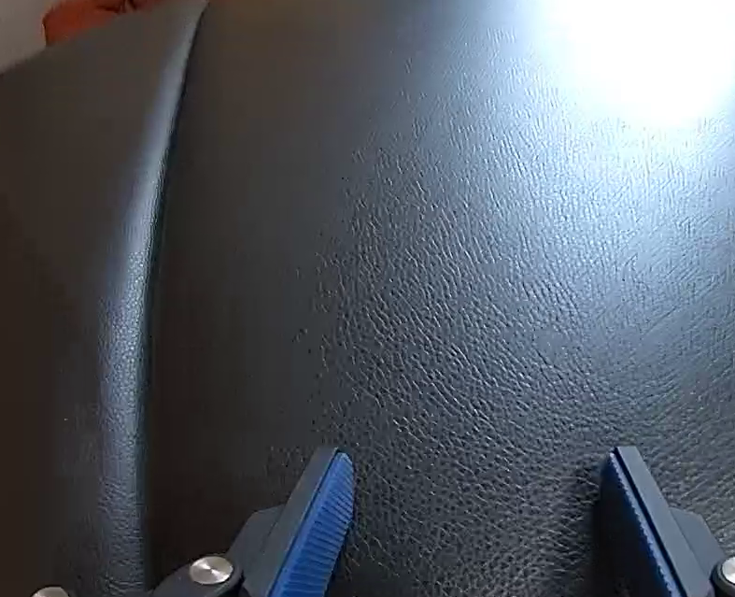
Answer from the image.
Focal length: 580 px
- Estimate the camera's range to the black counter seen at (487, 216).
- 0.190 metres
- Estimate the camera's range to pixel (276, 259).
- 0.198 metres
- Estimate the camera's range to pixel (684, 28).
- 0.252 metres
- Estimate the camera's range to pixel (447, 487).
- 0.137 metres
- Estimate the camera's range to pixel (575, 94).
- 0.225 metres
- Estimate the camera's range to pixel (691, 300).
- 0.154 metres
